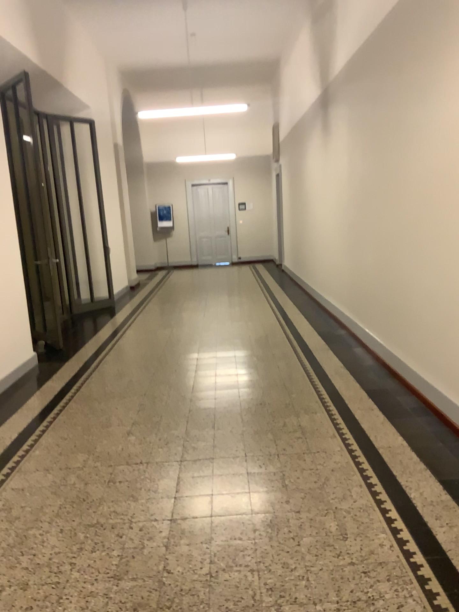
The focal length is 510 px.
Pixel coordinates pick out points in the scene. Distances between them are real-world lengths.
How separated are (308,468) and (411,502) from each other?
2.01 feet

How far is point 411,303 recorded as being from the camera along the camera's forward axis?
3865 mm

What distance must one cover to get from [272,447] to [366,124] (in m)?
3.25

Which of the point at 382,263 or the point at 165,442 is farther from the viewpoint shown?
the point at 382,263

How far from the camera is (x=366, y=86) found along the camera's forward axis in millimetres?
4777

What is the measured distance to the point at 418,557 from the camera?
6.94ft

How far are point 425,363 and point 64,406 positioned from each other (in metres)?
2.86

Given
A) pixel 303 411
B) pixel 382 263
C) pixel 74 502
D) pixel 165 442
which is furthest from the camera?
pixel 382 263

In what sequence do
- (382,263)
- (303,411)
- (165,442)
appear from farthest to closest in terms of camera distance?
(382,263) → (303,411) → (165,442)

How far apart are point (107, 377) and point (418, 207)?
315cm

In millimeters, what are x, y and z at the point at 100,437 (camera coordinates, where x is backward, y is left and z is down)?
(-3490, 885, 955)

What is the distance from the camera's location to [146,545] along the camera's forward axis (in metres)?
2.32

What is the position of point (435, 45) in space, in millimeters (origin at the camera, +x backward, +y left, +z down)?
(-3281, -1342, -1649)

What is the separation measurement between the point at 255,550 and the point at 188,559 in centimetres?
30

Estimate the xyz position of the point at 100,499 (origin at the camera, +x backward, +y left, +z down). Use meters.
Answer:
(-2.71, 0.69, 1.08)

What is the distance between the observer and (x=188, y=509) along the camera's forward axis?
8.47 feet

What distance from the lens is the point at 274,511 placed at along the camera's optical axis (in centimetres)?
251

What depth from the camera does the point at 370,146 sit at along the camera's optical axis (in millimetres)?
4738

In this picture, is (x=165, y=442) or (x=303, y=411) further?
(x=303, y=411)

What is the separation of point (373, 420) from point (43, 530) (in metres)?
2.17

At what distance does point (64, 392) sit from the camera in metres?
4.59

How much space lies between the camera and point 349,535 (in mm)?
2291
